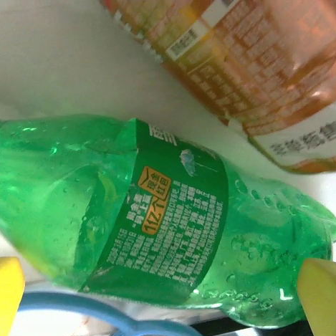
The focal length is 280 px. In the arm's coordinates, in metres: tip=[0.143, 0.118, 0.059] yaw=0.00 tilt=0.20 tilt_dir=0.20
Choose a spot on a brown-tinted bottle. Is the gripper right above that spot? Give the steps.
Brown-tinted bottle: pixel (289, 71)
Spot straight below the gripper: (162, 272)
Error right in the picture ≈ 0.024 m
Error up in the picture ≈ 0.064 m
Picture right, in the arm's axes = (cos(yaw), sin(yaw)) = (cos(0.00), sin(0.00)) = (1.000, 0.000)
Picture up, in the arm's axes = (-sin(yaw), cos(yaw)) = (0.000, 1.000)
Move = error right × picture right + error up × picture up = 0.024 × (1.000, 0.000) + 0.064 × (0.000, 1.000) = (0.024, 0.064) m
Target = tip + move = (0.143, 0.118) + (0.024, 0.064) = (0.167, 0.182) m
Length of the move = √(0.024² + 0.064²) = 0.068 m
Lined up (within 0.02 m)? 0.068 ≥ 0.02, so no
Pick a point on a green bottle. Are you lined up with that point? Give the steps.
Green bottle: pixel (146, 229)
Spot straight below the gripper: (162, 272)
Error right in the picture ≈ -0.007 m
Error up in the picture ≈ 0.025 m
Picture right, in the arm's axes = (cos(yaw), sin(yaw)) = (cos(0.00), sin(0.00)) = (1.000, 0.000)
Picture up, in the arm's axes = (-sin(yaw), cos(yaw)) = (0.000, 1.000)
Move = error right × picture right + error up × picture up = -0.007 × (1.000, 0.000) + 0.025 × (0.000, 1.000) = (-0.007, 0.025) m
Target = tip + move = (0.143, 0.118) + (-0.007, 0.025) = (0.136, 0.143) m
Length of the move = √((-0.007)² + 0.025²) = 0.026 m
Lined up (within 0.02 m)? 0.026 ≥ 0.02, so no
